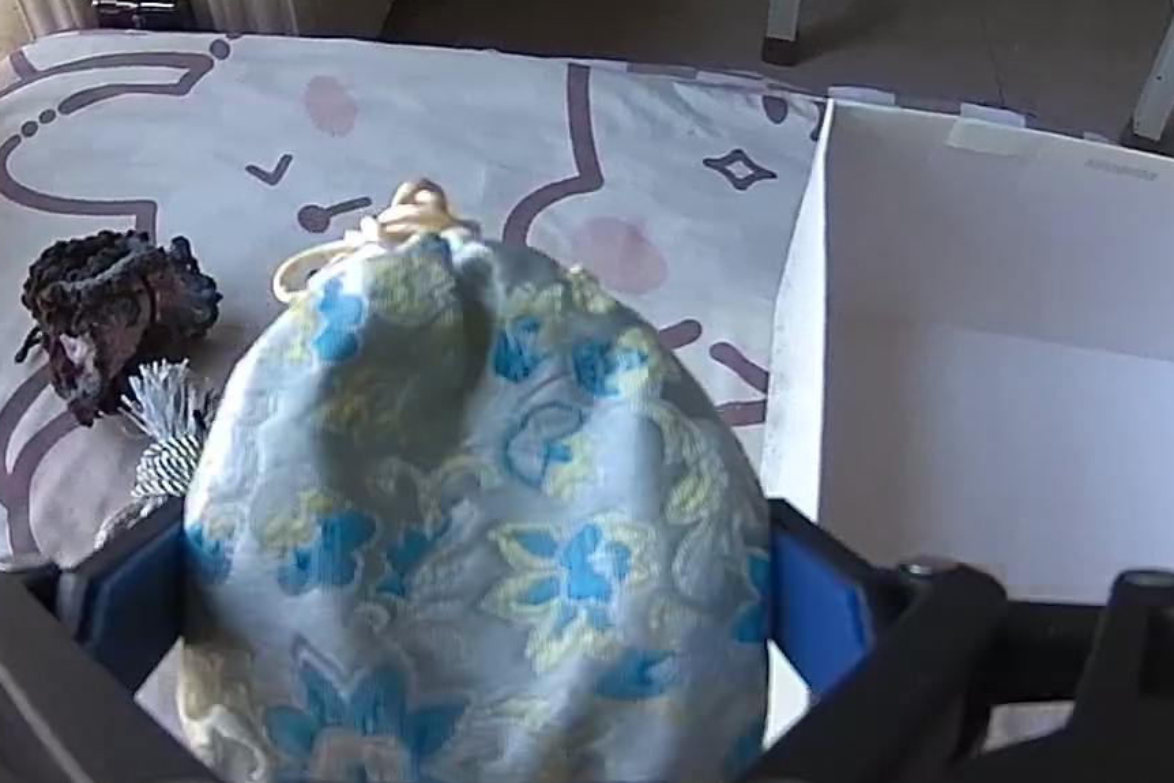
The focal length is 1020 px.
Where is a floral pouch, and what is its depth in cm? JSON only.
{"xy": [477, 520], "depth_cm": 11.7}
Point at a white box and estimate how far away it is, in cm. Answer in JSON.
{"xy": [1075, 354], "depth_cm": 41.1}
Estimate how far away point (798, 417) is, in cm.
30.5
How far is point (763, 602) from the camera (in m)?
0.114
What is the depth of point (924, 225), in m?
0.387
